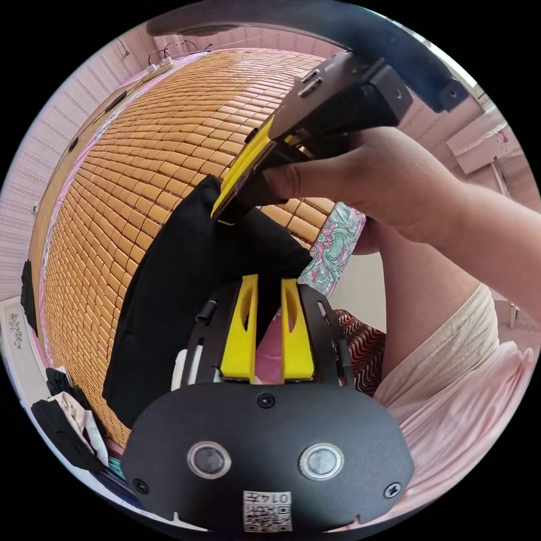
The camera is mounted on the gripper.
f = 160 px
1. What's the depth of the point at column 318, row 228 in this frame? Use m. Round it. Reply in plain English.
The camera sees the point at column 318, row 228 at a depth of 0.21 m.
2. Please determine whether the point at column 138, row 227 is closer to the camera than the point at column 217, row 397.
no
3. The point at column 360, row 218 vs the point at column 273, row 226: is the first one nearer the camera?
no
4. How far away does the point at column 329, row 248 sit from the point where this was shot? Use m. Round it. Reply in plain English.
The camera is separated from the point at column 329, row 248 by 0.22 m.
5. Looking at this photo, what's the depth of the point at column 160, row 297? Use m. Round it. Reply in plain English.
The range from the camera to the point at column 160, row 297 is 0.19 m.
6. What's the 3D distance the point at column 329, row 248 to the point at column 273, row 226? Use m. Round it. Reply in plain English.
A string stretched from the point at column 329, row 248 to the point at column 273, row 226 would measure 0.09 m.
